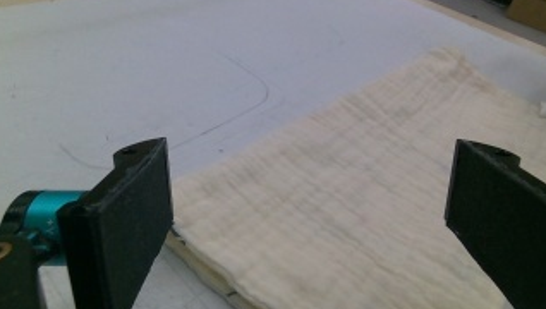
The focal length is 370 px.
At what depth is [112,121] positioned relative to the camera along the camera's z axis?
22.4 centimetres

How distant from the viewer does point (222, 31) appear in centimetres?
34.0

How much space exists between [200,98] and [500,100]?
26.1 centimetres

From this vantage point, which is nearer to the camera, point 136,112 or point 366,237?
point 366,237

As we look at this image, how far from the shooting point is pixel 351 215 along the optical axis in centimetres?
19.9

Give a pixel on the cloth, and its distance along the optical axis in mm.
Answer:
[339,220], 195 mm

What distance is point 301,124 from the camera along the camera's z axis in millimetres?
252

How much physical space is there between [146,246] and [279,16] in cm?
35.3

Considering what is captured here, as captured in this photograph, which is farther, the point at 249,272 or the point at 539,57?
the point at 539,57

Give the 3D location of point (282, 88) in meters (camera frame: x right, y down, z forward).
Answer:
(0.007, -0.051, 0.283)

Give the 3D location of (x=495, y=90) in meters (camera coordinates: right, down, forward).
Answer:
(0.200, -0.058, 0.332)

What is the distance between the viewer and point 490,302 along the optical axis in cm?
17.3

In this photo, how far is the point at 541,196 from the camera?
0.07 metres

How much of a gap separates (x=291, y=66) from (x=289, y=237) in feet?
0.57

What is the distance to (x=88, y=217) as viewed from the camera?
0.204 feet

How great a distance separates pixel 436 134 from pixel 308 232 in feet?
0.47

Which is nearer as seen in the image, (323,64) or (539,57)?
(323,64)

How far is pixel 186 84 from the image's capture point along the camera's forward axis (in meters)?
0.27
